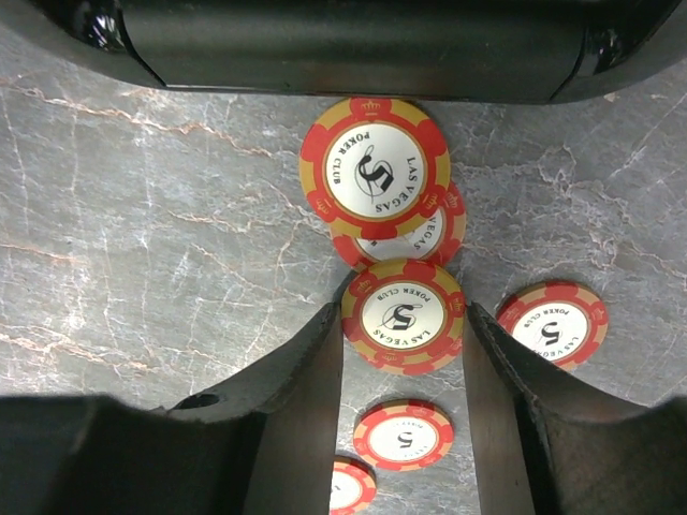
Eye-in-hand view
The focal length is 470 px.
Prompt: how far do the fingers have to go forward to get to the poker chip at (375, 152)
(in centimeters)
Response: about 1.6 cm

